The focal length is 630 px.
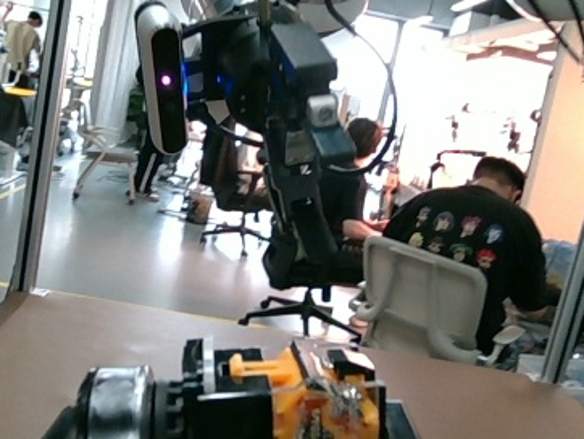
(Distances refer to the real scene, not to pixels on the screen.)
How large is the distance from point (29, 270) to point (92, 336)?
0.206 meters

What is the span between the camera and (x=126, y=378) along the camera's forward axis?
137 mm

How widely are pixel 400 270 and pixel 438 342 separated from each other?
0.263 meters

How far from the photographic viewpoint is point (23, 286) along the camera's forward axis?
125.3 centimetres

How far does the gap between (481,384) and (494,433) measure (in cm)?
22.6

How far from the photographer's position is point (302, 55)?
39.3 cm

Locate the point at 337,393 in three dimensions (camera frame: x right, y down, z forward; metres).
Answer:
(0.010, 0.037, 0.137)

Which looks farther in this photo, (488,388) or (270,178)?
(488,388)

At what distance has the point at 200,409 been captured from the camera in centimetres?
13.1

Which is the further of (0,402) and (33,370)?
(33,370)

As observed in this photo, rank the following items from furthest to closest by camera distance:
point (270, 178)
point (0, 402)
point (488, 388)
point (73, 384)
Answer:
point (488, 388)
point (73, 384)
point (0, 402)
point (270, 178)

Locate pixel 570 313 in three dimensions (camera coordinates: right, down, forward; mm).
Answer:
(638, 216, 1456)

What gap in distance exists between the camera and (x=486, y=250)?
7.109ft

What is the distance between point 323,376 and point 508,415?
1.213 metres

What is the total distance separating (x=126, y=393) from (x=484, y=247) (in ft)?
7.071

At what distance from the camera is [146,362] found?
3.689 feet

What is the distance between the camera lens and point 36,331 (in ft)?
3.737

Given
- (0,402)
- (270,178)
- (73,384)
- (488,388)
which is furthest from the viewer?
(488,388)

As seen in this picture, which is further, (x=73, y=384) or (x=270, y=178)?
(x=73, y=384)

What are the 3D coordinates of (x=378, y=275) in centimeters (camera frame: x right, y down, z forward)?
(29.7, 19.0, 218.1)

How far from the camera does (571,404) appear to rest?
1.347 meters

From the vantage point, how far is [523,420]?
47.89 inches

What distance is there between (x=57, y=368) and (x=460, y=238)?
1558mm
